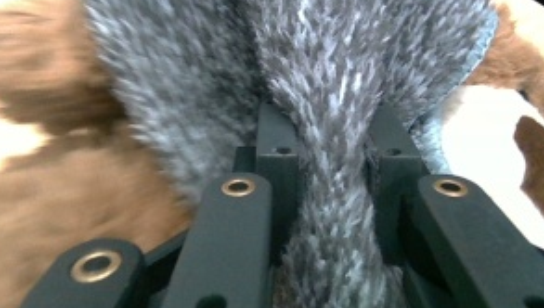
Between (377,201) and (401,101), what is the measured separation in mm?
35

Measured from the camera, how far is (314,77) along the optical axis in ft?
0.293

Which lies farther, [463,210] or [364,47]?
[364,47]

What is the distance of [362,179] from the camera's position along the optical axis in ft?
0.278

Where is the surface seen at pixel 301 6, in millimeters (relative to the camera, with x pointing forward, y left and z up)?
(92, -7, 34)

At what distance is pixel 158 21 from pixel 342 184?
6.0cm

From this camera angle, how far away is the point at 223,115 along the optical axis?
0.104 metres

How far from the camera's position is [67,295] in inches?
2.24

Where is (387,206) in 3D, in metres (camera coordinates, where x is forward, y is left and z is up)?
(0.083, -0.024, -0.011)

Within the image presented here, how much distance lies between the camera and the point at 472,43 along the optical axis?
105 mm

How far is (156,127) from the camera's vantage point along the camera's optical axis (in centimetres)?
9.8

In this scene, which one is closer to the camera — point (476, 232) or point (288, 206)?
point (476, 232)

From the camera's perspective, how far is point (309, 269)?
8.1 cm

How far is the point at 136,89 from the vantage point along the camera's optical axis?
9.8 centimetres

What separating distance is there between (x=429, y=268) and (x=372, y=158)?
0.080ft

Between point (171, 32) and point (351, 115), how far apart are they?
0.050 metres

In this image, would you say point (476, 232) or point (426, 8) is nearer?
point (476, 232)
